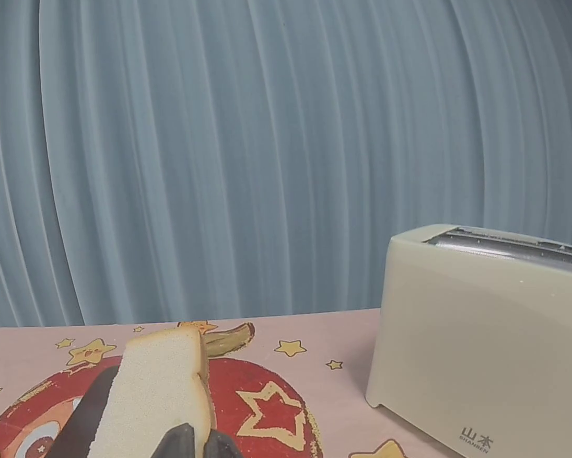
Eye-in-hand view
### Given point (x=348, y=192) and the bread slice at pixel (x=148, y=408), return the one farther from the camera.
I'd go with point (x=348, y=192).

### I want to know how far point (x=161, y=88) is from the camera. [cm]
About 82.4 cm from the camera.

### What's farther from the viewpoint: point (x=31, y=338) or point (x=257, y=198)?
Point (x=257, y=198) is the farther one.

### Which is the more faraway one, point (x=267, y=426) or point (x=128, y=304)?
Point (x=128, y=304) is more distant.

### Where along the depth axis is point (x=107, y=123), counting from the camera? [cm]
Approximately 80.8 cm.

